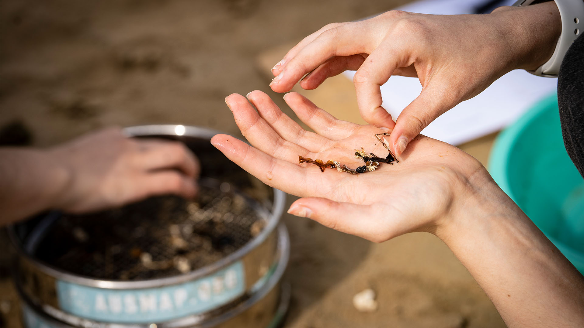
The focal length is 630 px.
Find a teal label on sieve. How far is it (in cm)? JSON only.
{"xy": [153, 298], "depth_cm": 43.5}
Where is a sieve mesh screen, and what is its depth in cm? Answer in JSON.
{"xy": [153, 236], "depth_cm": 53.8}
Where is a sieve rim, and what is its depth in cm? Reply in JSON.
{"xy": [174, 278], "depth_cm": 42.9}
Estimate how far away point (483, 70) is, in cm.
37.9
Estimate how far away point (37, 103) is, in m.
0.740
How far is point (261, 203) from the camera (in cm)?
57.9
